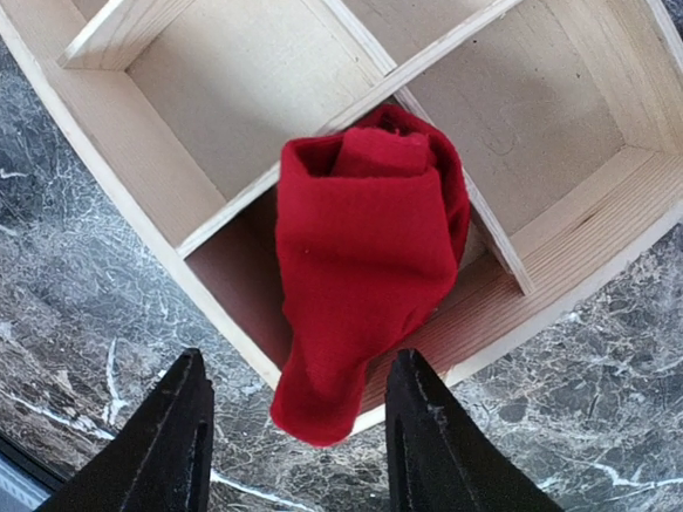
Guess how far the wooden divided tray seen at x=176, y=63 is from the lens. Use a full sentence. Answer: From the viewpoint of this photo, the wooden divided tray is 14.1 centimetres away.
Let me know the depth of the red fabric sock seen at x=374, y=202. Use a full sentence. Answer: From the viewpoint of this photo, the red fabric sock seen at x=374, y=202 is 8.0 centimetres away.
Where's the wooden divided tray relative to the claw, left or right? Use a full sentence. Answer: The wooden divided tray lies to the gripper's left.
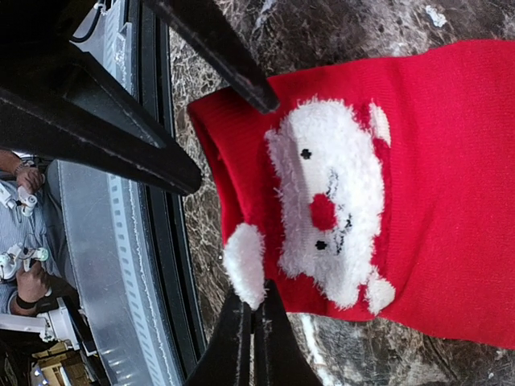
Guess how far the red fabric sock is from the lens. Use a full sentence. Answer: From the viewpoint of this photo, the red fabric sock is 7.3 centimetres away.
Where's the red fabric sock relative to the claw, left or right? Use a full sentence. Answer: The red fabric sock lies to the gripper's right.
